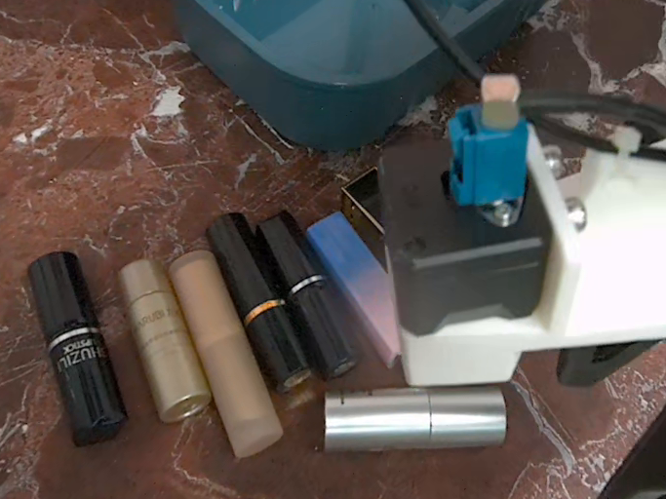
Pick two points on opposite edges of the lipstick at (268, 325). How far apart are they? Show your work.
Real size ~ 8.2 cm
Opposite edges: (222, 214), (294, 386)
Size in the image = sqrt((294 - 222)**2 + (386 - 214)**2) = 186 px
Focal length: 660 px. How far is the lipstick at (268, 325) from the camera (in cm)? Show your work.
Depth = focal length * real size / size in the image = 660 * 8.2 / 186 = 29.1 cm
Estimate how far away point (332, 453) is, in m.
0.27
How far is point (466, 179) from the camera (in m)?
0.13
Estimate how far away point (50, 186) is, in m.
0.31
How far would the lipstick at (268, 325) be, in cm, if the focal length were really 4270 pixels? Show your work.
Depth = focal length * real size / size in the image = 4270 * 8.2 / 186 = 188.2 cm
